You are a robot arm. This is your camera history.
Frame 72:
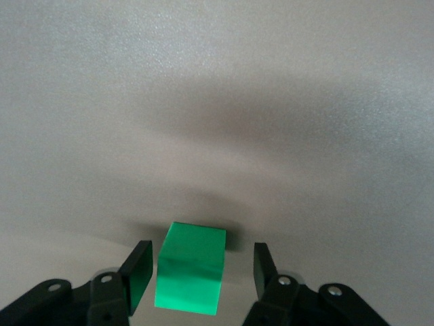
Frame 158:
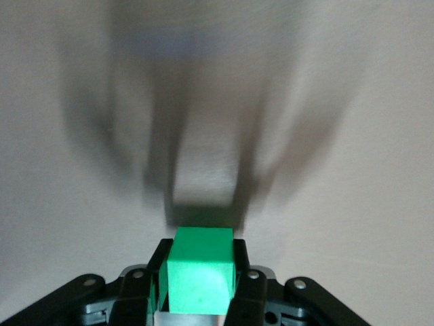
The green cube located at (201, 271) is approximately 0.033 m in width.
